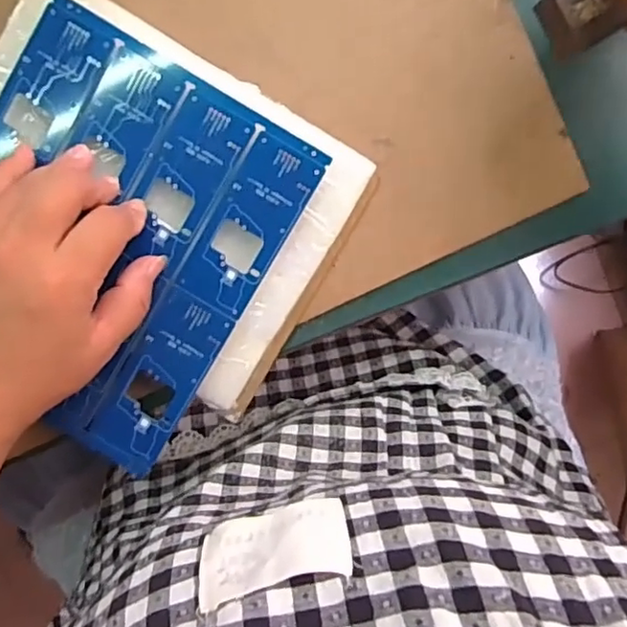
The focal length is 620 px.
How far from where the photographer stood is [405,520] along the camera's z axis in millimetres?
232

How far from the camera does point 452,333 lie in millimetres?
472

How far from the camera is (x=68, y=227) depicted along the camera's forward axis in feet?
0.889

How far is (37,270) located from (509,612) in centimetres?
22.0

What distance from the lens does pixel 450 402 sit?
38.7 cm

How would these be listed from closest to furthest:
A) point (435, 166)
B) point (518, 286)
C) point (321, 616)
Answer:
point (321, 616), point (435, 166), point (518, 286)

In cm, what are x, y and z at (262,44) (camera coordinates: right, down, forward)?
(-2.8, -14.2, 33.8)

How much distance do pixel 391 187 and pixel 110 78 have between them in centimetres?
15.5

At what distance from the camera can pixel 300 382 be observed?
0.432 m

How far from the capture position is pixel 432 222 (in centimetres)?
34.9

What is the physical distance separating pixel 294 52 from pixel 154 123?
84mm

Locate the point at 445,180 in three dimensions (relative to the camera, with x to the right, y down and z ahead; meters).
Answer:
(0.071, -0.071, 0.347)

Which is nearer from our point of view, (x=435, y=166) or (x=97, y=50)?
(x=97, y=50)

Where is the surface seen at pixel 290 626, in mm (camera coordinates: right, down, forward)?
(-8, 108, 208)

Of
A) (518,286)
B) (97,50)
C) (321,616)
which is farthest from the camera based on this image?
(518,286)

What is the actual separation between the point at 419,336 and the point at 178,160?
223 mm

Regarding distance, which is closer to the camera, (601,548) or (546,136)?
(601,548)

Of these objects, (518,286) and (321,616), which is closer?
(321,616)

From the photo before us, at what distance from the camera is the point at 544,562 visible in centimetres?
21.5

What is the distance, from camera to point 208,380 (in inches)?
12.83

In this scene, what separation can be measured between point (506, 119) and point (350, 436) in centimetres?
19.1

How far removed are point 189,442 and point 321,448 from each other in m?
0.106

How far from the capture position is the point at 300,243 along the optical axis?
33.0 centimetres
